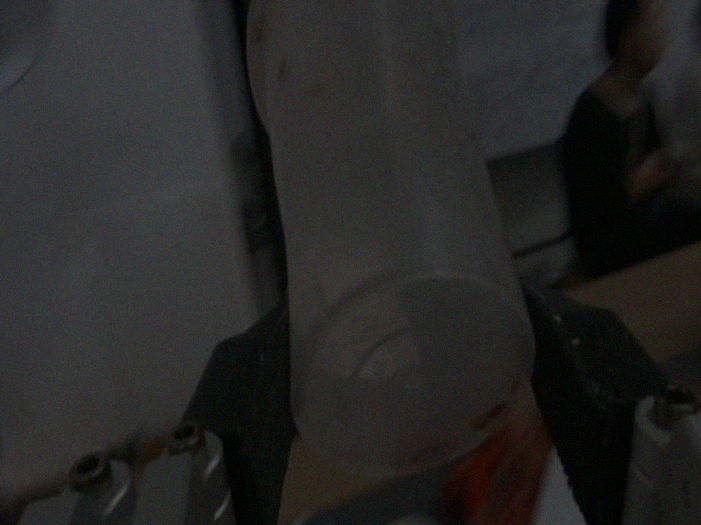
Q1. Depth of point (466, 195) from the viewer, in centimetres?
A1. The depth is 9.9 centimeters.

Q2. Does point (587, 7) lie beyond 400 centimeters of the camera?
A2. No

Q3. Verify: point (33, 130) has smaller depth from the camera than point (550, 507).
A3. No

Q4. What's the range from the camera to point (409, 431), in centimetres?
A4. It's 10.2 centimeters away.

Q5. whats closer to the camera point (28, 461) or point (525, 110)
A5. It looks like point (28, 461) is nearer.

